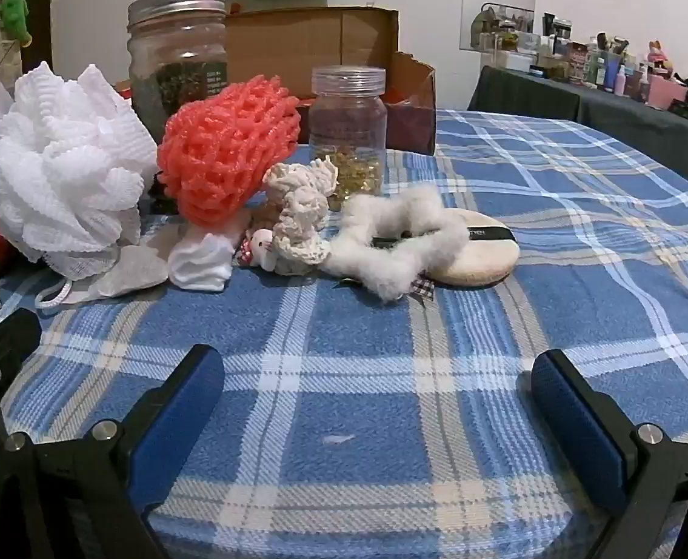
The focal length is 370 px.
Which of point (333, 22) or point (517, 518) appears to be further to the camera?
point (333, 22)

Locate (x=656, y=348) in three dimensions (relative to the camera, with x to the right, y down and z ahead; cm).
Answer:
(12.0, 3.1, 10.7)

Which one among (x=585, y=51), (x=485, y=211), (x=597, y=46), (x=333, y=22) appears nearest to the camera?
(x=485, y=211)

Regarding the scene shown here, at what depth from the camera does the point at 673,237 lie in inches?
6.58

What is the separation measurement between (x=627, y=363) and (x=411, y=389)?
81 millimetres

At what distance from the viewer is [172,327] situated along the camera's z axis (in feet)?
0.42

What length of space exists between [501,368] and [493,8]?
4.718 feet

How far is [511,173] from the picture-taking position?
257 millimetres

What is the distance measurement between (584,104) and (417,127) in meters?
0.61

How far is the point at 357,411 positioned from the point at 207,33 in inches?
7.26

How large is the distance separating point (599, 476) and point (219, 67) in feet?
0.75

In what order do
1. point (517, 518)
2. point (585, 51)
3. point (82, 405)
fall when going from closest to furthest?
point (517, 518) → point (82, 405) → point (585, 51)

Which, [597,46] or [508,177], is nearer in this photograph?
[508,177]

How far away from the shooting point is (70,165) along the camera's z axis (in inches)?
4.62

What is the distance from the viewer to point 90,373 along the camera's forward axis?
10.8 centimetres

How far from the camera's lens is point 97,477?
0.175 ft

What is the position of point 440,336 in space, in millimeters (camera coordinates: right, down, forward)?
(33, 20, 124)

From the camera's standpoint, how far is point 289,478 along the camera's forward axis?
8.2cm

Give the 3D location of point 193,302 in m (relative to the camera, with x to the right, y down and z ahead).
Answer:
(-0.060, 0.010, 0.141)

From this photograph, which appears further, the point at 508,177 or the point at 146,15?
the point at 508,177

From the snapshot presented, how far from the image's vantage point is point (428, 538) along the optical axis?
6.6 cm

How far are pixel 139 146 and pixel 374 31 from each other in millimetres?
419

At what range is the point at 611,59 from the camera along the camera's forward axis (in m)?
0.93
